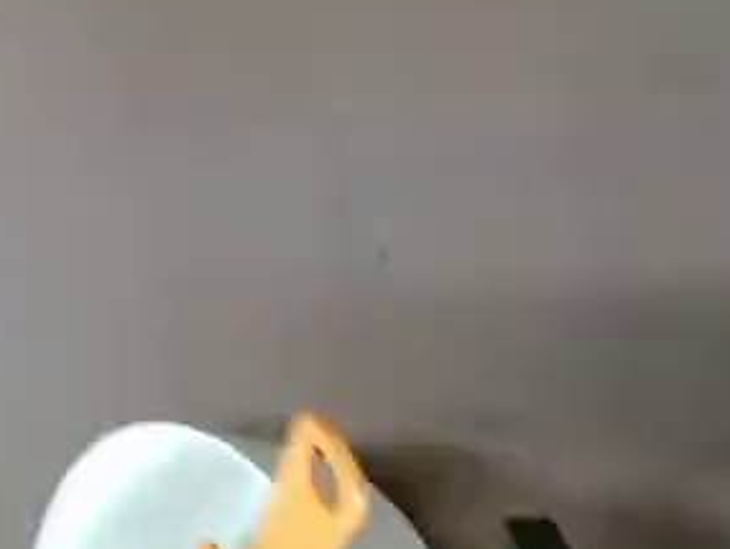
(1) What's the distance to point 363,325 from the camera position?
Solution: Approx. 24.3 centimetres
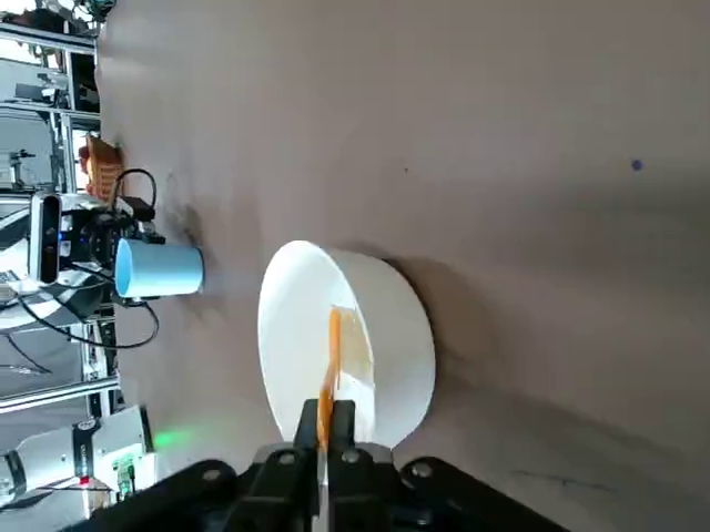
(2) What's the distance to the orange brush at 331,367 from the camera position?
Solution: Approx. 17.1 centimetres
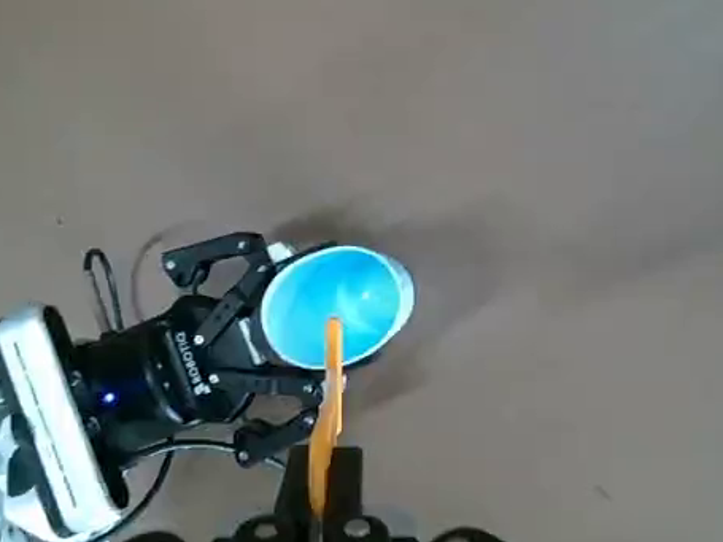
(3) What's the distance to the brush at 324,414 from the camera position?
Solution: Approx. 13.8 centimetres
